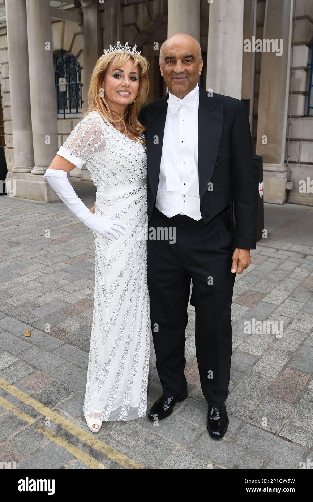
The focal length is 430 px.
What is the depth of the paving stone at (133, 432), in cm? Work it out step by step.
Edge pixels: (107, 434), (152, 430)
True size ≈ 29.3 cm
Size in the image = √((152 - 107)² + (434 - 430)²) = 45 px
Distance = focal length · true size / size in the image = 430 · 29.3 / 45 = 280.0 cm
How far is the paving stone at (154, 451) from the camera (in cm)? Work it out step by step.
Edge pixels: (164, 438), (144, 467)
True size ≈ 21.3 cm
Size in the image = √((164 - 144)² + (467 - 438)²) = 35 px
Distance = focal length · true size / size in the image = 430 · 21.3 / 35 = 261.7 cm
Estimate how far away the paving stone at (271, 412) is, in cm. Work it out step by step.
Edge pixels: (279, 399), (263, 429)
True size ≈ 23.3 cm
Size in the image = √((279 - 263)² + (429 - 399)²) = 34 px
Distance = focal length · true size / size in the image = 430 · 23.3 / 34 = 294.7 cm
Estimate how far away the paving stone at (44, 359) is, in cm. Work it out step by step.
Edge pixels: (24, 350), (57, 367)
True size ≈ 31.4 cm
Size in the image = √((57 - 24)² + (367 - 350)²) = 37 px
Distance = focal length · true size / size in the image = 430 · 31.4 / 37 = 364.9 cm
